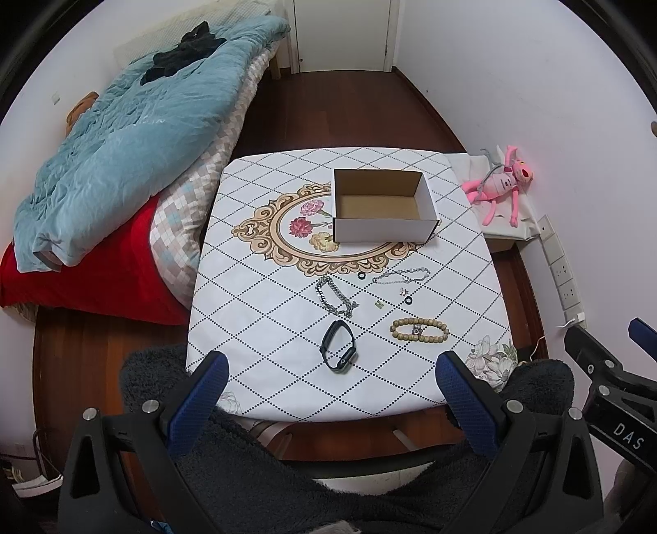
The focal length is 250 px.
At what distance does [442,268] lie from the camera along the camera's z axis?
422 millimetres

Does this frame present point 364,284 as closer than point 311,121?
Yes

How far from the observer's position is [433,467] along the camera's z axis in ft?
0.917

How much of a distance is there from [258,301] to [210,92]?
61.8 centimetres

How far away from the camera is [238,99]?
70.9cm

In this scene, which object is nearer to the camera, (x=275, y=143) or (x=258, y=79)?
(x=258, y=79)

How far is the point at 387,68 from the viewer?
5.530ft

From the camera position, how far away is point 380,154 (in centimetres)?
54.5

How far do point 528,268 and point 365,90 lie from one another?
65.82 inches

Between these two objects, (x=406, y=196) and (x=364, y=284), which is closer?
(x=364, y=284)

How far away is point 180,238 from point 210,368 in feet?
1.506

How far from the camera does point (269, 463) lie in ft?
0.888

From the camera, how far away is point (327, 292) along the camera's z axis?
1.331 ft

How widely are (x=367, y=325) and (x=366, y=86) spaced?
79.07 inches

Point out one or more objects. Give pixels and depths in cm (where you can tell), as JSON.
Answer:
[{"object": "silver chain bracelet", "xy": [334, 297]}, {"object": "thin silver necklace", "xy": [403, 275]}, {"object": "wooden bead bracelet", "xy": [420, 330]}, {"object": "black wristband", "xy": [339, 346], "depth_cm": 37.0}, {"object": "blue quilt", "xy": [123, 152]}, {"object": "table", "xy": [263, 312], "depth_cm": 39.2}]

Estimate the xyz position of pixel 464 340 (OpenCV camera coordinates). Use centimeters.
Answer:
(22.2, 10.1, 36.8)

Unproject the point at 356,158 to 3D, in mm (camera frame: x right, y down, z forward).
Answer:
(61, -281, 537)

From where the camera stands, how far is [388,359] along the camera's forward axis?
0.361 meters
